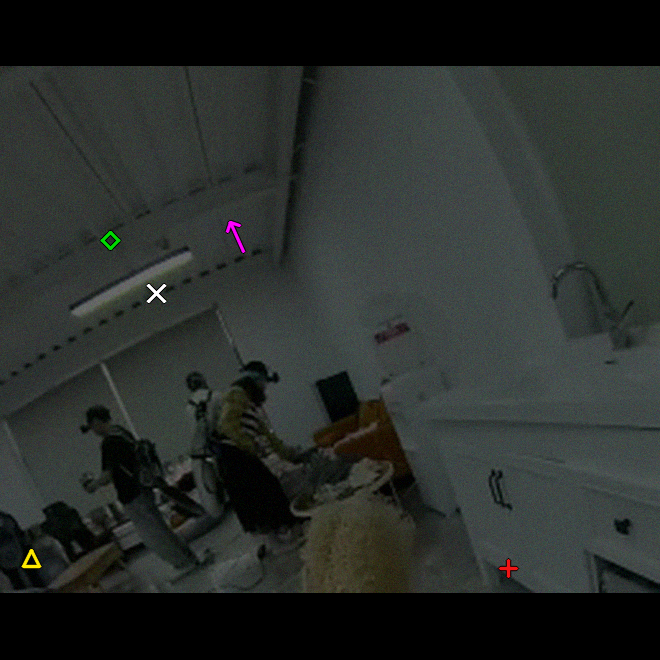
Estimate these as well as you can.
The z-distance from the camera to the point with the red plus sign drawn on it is 1.02 m.
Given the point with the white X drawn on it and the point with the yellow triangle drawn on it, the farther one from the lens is the point with the white X drawn on it.
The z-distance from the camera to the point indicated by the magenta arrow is 4.11 m.
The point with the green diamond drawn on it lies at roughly 3.23 m from the camera.
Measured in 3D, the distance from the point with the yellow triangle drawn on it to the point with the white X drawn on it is 3.48 m.
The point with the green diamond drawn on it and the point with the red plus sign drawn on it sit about 3.66 m from each other.
